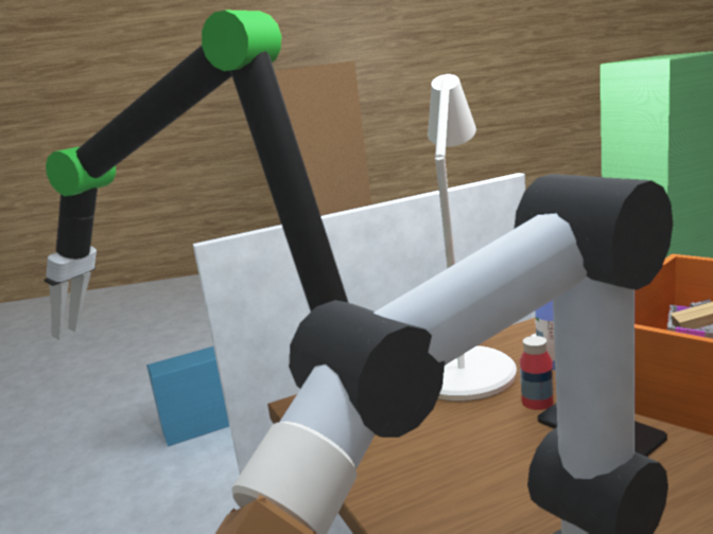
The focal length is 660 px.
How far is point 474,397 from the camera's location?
91.5 cm

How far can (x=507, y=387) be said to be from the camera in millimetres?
935

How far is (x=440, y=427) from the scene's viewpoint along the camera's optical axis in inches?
34.08

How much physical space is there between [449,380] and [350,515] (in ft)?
0.945

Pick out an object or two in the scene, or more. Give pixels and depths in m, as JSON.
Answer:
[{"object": "block", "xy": [698, 316], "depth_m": 0.865}, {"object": "bottle", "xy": [536, 374], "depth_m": 0.862}]

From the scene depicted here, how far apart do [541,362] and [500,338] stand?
25.1 centimetres

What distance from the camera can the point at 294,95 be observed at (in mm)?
2847

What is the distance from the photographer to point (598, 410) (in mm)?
495

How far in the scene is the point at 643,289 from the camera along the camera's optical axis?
3.161 feet

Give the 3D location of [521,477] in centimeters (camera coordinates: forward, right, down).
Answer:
(74.5, 18.7, 23.9)

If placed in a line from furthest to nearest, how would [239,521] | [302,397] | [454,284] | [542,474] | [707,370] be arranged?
[707,370]
[542,474]
[454,284]
[302,397]
[239,521]

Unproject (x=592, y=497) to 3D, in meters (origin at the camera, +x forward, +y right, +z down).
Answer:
(0.507, 0.183, 0.179)

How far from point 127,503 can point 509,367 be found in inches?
58.98

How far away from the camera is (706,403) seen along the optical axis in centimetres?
76.8

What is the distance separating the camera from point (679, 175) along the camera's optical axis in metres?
2.051

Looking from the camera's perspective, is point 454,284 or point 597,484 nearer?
point 454,284

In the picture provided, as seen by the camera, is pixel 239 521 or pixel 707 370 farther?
pixel 707 370

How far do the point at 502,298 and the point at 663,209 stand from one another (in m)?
0.133
